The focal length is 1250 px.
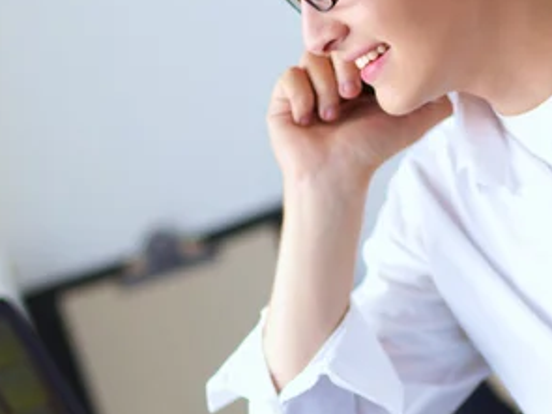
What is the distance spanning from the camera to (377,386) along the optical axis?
51.4 inches

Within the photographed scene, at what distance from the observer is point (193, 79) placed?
6.92 feet

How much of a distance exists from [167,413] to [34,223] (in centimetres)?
40

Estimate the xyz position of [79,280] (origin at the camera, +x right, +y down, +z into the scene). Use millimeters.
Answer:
(-325, 121, 2060)

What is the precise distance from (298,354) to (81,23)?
0.91 metres

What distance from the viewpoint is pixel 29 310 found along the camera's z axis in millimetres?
2042

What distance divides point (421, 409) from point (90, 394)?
2.70ft

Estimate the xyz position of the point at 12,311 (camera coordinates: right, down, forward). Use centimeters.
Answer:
(-35, 14, 166)

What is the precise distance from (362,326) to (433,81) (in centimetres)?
26

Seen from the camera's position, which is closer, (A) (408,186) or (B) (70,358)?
(A) (408,186)

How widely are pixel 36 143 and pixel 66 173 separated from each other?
0.23 ft

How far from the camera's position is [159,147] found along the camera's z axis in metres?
2.10

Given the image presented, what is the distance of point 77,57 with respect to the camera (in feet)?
6.63

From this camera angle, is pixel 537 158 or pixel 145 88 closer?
pixel 537 158

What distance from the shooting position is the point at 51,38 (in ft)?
6.57

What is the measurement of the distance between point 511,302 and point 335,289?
194mm

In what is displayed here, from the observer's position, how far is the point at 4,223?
2012mm

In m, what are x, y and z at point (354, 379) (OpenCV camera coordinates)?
(0.08, 0.18, 1.30)

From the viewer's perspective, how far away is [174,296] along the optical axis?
2121 mm

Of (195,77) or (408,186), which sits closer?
(408,186)

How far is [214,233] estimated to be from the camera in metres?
2.16
